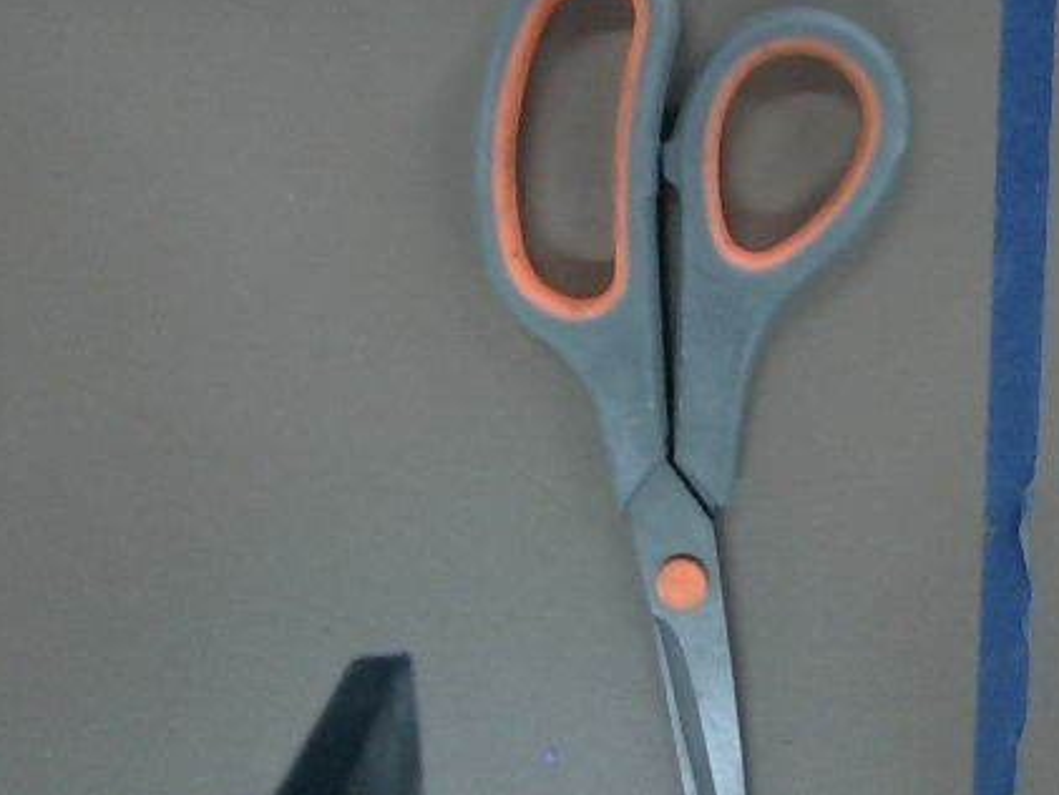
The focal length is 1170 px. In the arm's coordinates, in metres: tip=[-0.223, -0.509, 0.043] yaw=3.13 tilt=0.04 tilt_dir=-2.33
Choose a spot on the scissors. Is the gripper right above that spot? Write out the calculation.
Scissors: pixel (675, 456)
Going straight down, the gripper lands at: (731, 527)
Error right in the image: about -0.010 m
Error up in the image: about 0.016 m
Image right, in the arm's axes = (cos(yaw), sin(yaw)) = (cos(3.13), sin(3.13)) = (-1.000, 0.012)
Image up, in the arm's axes = (-sin(yaw), cos(yaw)) = (-0.012, -1.000)
Move = error right * image right + error up * image up = -0.010 * (-1.000, 0.012) + 0.016 * (-0.012, -1.000) = (0.010, -0.016) m
New position = tip + move = (-0.223, -0.509) + (0.010, -0.016) = (-0.213, -0.525) m
Distance to move = sqrt(0.010^2 + (-0.016)^2) = 0.019 m
Lined up (within 0.02 m)? 0.019 < 0.02, so yes
